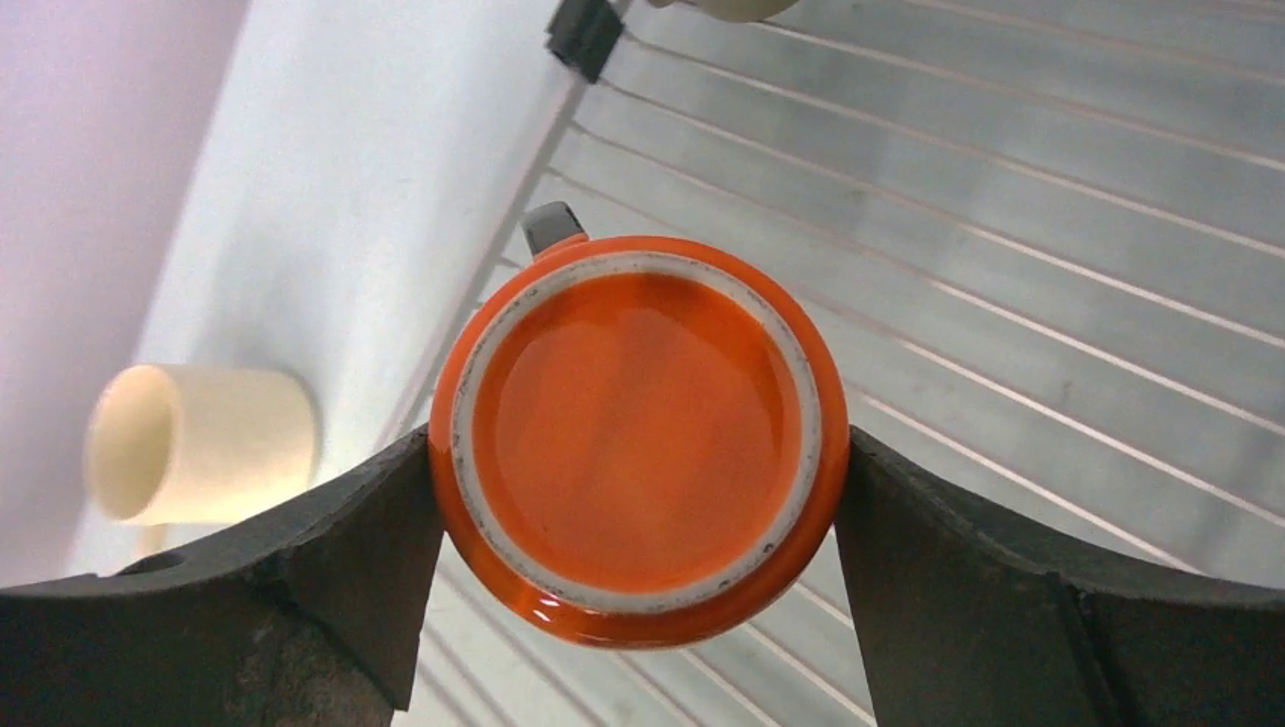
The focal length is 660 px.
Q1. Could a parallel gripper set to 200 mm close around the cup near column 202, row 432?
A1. Yep.

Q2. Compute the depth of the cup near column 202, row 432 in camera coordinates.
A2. Depth: 36 cm.

